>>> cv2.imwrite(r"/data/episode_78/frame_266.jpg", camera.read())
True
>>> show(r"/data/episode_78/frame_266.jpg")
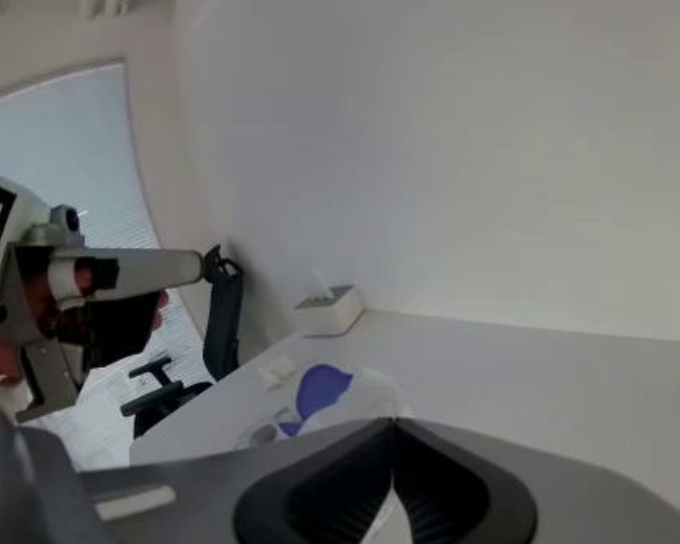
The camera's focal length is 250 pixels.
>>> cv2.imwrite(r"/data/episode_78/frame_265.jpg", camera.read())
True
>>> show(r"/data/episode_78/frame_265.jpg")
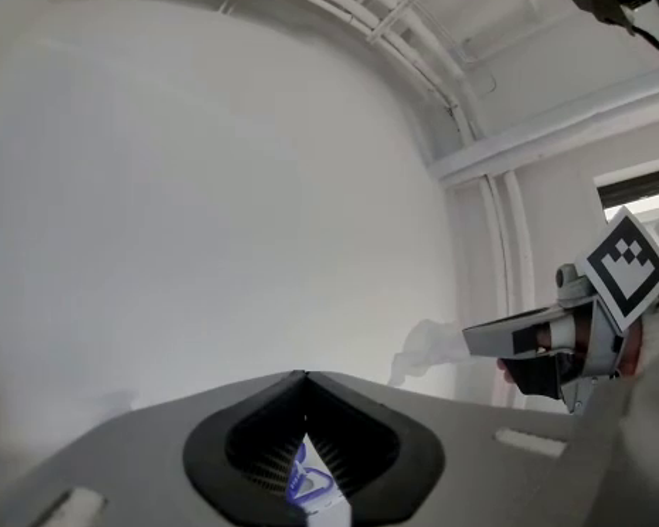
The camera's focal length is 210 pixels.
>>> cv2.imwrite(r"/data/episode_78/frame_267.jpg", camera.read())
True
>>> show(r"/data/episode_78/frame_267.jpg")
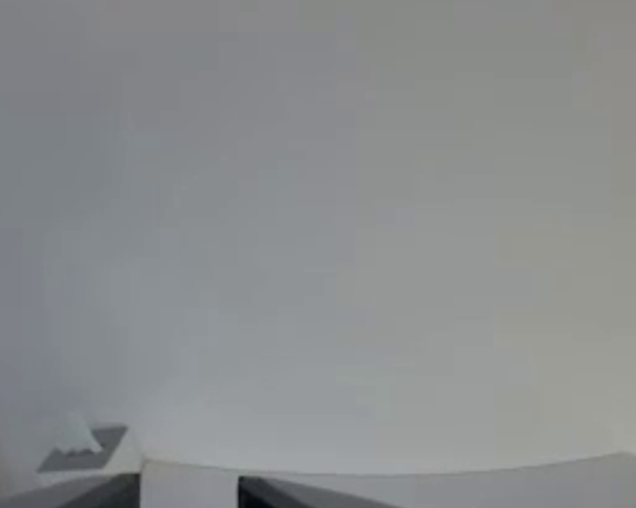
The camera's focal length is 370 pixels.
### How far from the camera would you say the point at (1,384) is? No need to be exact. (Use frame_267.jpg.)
20 inches

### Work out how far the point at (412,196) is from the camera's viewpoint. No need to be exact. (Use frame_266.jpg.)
16 inches

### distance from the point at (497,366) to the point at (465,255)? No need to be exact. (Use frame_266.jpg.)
7 inches

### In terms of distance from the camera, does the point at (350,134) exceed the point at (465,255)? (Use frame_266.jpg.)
Yes

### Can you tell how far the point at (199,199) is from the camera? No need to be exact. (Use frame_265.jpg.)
21 inches

